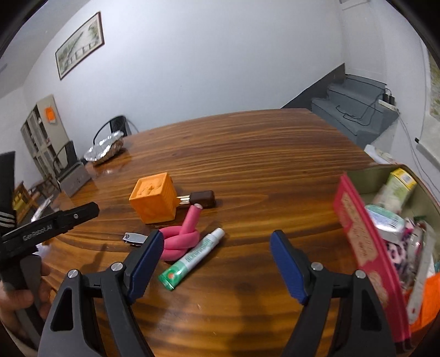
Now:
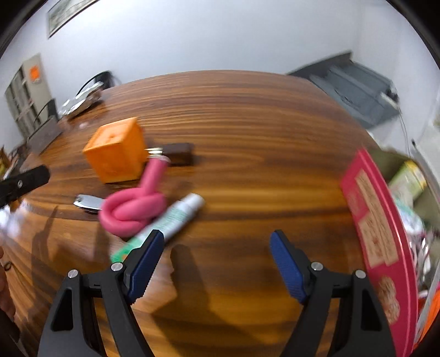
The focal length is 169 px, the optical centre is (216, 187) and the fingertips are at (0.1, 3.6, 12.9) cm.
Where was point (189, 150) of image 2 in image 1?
[212, 196]
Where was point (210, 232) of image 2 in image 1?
[231, 253]
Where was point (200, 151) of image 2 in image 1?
[219, 195]
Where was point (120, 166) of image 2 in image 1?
[160, 210]
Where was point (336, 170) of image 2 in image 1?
[328, 195]
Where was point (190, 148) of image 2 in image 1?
[213, 194]
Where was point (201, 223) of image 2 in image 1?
[224, 247]
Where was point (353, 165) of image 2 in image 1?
[339, 189]
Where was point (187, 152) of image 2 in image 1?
[211, 197]
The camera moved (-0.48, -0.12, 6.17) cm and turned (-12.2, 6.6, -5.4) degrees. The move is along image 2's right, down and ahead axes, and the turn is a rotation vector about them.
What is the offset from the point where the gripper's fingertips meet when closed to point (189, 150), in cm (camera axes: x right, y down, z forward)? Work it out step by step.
In image 1: (212, 196)
Lens distortion: small
With the camera's turn undone = (212, 196) rotated by (12.2, -6.6, 5.4) degrees = (193, 158)
Parallax in y = 158 - 150 = 8 px, too small to triangulate
Depth ≈ 17.7 cm
Right of the camera = (x - centre x) * depth / focal length = (189 - 216) * 17.7 / 169 = -2.8 cm
Down from the camera = (y - centre y) * depth / focal length = (150 - 187) * 17.7 / 169 = -3.9 cm
From the fingertips = (right, down, depth) - fingertips = (-2.8, -3.9, 17.7) - (0.1, 3.6, 12.9) = (-2.9, -7.5, 4.8) cm
Would closing now pinch that exact spot? no
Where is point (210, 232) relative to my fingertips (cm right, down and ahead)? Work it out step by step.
In image 1: (231, 253)
Lens distortion: too large to triangulate
Depth ≈ 13.8 cm
Right of the camera = (x - centre x) * depth / focal length = (210 - 216) * 13.8 / 169 = -0.5 cm
Down from the camera = (y - centre y) * depth / focal length = (232 - 187) * 13.8 / 169 = 3.7 cm
From the fingertips = (right, down, depth) - fingertips = (-0.5, 3.7, 13.8) - (0.1, 3.6, 12.9) = (-0.6, 0.1, 0.9) cm
Would closing now pinch that exact spot? maybe
